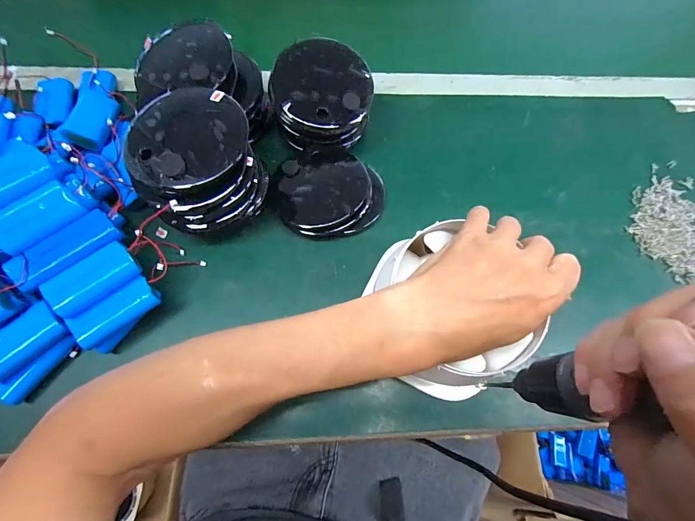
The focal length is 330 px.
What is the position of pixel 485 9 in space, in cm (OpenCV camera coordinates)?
(33.2, -60.3, 80.2)

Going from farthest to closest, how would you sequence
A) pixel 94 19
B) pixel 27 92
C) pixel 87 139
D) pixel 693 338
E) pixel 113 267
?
1. pixel 94 19
2. pixel 27 92
3. pixel 87 139
4. pixel 113 267
5. pixel 693 338

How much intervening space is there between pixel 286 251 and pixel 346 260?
0.063m

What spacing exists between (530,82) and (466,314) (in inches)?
16.76

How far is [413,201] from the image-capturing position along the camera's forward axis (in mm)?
384

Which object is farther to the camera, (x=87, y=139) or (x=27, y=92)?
(x=27, y=92)

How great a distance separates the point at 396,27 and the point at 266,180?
2.325 feet

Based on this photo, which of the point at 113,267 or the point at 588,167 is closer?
the point at 113,267

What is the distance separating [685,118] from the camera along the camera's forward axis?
1.481 feet

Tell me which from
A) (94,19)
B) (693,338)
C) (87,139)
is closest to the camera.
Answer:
(693,338)

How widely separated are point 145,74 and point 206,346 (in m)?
0.306

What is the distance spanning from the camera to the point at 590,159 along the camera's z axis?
42.3cm

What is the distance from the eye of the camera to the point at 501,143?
0.418m

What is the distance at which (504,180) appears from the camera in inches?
15.85

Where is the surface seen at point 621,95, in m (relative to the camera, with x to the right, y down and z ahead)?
(0.375, -0.226, 0.457)

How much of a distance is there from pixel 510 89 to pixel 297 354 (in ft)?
1.507

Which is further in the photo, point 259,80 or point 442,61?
point 442,61

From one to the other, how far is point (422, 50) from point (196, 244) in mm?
824

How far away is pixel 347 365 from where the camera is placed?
7.67 inches

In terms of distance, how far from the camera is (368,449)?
1.489 feet

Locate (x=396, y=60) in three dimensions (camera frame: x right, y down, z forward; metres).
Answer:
(0.127, -0.521, 0.870)

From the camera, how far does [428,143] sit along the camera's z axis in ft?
1.357

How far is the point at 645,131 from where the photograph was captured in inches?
17.48
